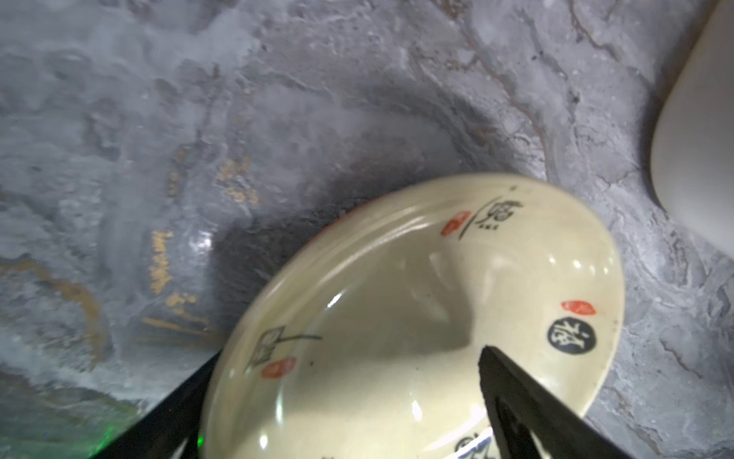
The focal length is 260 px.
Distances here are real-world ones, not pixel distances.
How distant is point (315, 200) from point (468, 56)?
82 mm

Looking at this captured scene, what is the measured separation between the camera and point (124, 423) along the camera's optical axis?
0.348ft

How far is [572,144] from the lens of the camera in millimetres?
122

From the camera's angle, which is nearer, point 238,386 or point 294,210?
point 238,386

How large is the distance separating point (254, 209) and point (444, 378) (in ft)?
0.325

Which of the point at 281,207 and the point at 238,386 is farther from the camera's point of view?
the point at 281,207

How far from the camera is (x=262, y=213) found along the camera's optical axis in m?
0.100

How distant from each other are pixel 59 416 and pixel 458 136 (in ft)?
0.626

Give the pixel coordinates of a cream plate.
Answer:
(397,278)

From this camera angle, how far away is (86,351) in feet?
0.319

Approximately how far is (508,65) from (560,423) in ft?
0.380

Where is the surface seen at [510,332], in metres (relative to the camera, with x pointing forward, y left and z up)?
(0.106, -0.062, -0.045)

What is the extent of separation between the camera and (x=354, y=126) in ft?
0.329

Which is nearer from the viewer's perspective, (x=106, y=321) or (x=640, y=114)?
(x=106, y=321)

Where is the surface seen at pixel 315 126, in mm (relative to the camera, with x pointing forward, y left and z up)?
(97, 17, 32)

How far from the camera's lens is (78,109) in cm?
8.2

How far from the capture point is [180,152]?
0.090 m

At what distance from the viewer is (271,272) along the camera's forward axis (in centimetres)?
10.6
